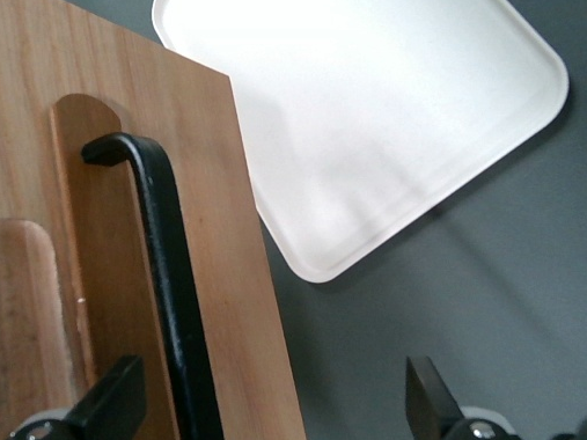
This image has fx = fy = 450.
In this image, the depth of the surface at (534, 388) is roughly 12.6 in.
Of the surface at (243, 404) and the handle seen at (171, 281), the one sitting further away is the surface at (243, 404).
A straight line from the surface at (243, 404) to the handle seen at (171, 281) would be 3.5 in long.
